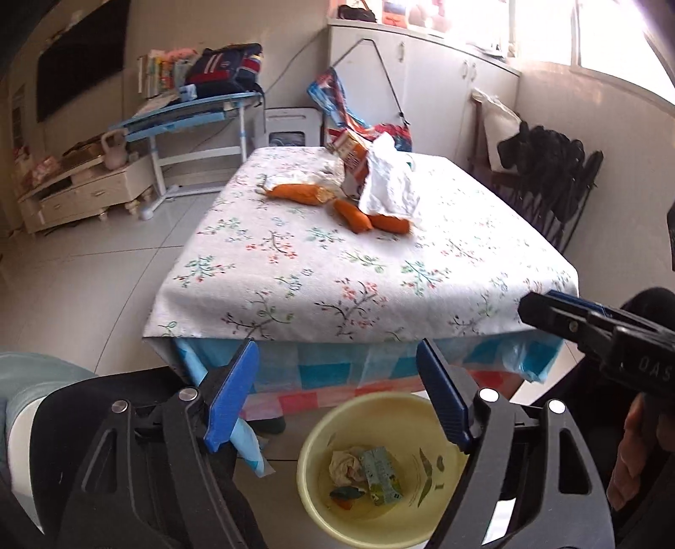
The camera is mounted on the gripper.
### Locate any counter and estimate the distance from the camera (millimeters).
<295, 270>, 220 millimetres

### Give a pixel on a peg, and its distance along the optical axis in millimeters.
I don't see the peg anywhere in the frame.

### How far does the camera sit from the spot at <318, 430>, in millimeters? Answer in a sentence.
Its depth is about 269 millimetres.

